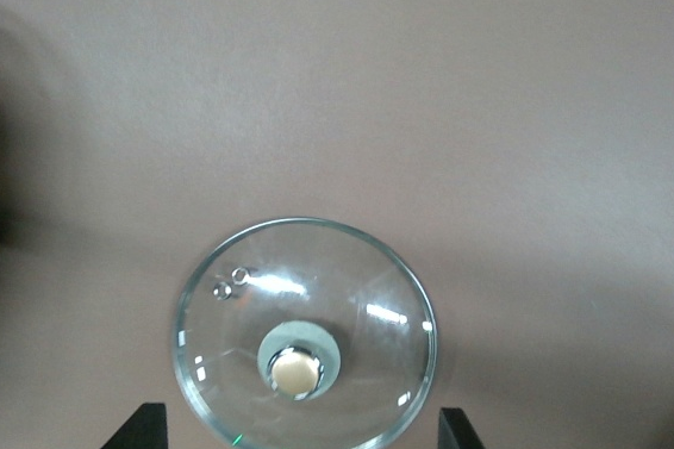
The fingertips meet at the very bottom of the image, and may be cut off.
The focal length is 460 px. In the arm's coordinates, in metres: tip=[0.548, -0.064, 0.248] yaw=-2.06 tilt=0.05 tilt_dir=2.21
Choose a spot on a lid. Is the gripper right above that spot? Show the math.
Lid: pixel (359, 324)
Spot straight below the gripper: (327, 287)
Offset right in the picture ≈ 0.028 m
Offset up in the picture ≈ -0.035 m
Picture right, in the arm's axes = (cos(yaw), sin(yaw)) = (cos(-2.06), sin(-2.06)) = (-0.470, -0.883)
Picture up, in the arm's axes = (-sin(yaw), cos(yaw)) = (0.883, -0.470)
Move = offset right * picture right + offset up * picture up = 0.028 * (-0.470, -0.883) + (-0.035) * (0.883, -0.470) = (-0.044, -0.008) m
Goal = tip + move = (0.548, -0.064) + (-0.044, -0.008) = (0.504, -0.072) m
Length of the move = sqrt((-0.044)^2 + (-0.008)^2) = 0.045 m
Lined up (within 0.02 m)? 0.045 >= 0.02, so no
